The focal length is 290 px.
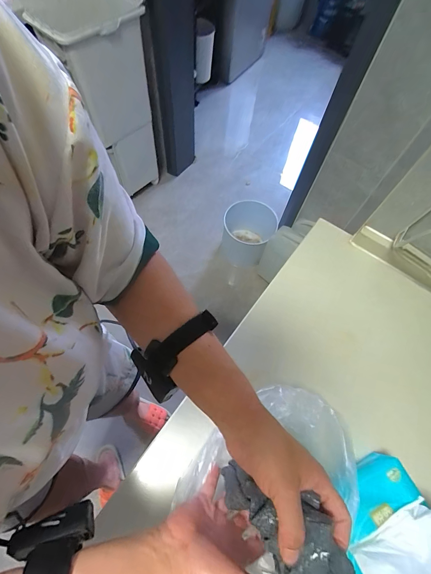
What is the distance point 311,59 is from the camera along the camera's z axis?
1921mm

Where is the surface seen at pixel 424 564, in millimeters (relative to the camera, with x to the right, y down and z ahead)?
(223, 297, 306)

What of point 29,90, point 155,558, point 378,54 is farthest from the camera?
point 378,54

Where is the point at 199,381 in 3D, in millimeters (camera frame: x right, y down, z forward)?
(-16, 96, 291)

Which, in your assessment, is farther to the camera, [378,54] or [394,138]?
[394,138]

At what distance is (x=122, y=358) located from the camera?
0.570 metres

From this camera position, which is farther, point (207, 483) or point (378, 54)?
point (378, 54)

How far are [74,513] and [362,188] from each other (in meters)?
1.225

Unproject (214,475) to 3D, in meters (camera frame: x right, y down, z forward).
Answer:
(-0.001, 0.248, 0.376)

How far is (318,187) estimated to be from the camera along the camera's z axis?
1.230m

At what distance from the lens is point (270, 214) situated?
1.398 metres

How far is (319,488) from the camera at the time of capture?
0.256 metres

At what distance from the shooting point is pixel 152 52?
1.194 meters

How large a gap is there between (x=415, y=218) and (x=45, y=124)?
561 mm

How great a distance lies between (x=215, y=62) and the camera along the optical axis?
2024mm

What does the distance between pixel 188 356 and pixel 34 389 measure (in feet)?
0.442

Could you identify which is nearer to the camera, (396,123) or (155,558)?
(155,558)

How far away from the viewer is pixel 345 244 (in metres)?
0.621

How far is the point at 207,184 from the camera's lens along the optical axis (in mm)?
1769

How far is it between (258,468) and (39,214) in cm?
26.2

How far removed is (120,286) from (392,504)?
435mm

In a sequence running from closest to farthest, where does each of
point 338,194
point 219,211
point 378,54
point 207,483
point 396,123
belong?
point 207,483, point 378,54, point 396,123, point 338,194, point 219,211

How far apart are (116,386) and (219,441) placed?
269mm
